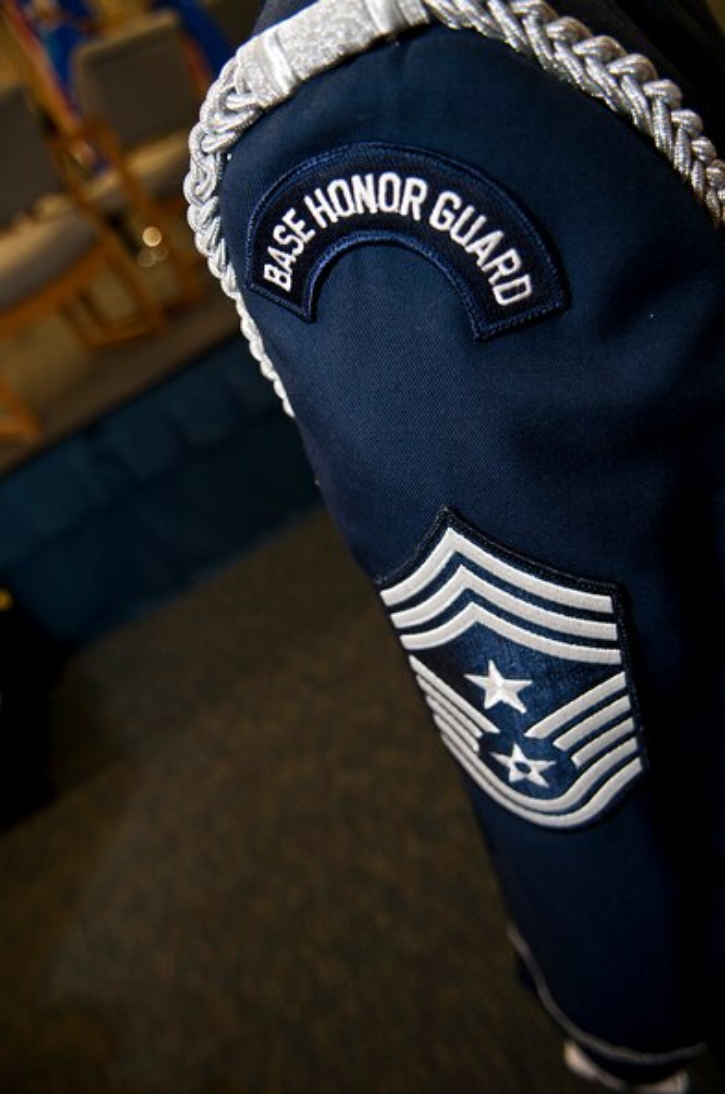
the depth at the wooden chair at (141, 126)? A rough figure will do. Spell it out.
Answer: two hundred seventy-one centimetres
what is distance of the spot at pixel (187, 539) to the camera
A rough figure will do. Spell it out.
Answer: one hundred ninety-eight centimetres
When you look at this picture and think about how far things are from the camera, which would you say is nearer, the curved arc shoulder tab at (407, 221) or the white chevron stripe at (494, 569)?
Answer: the curved arc shoulder tab
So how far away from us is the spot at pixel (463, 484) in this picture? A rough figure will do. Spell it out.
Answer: forty-seven centimetres
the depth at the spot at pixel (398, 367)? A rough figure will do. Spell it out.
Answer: forty-five centimetres
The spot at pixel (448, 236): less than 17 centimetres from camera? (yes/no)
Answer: no
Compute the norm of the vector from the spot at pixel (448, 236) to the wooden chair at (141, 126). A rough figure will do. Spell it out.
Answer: two hundred fifty-four centimetres
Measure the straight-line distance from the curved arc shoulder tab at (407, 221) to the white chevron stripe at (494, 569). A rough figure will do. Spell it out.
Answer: sixteen centimetres
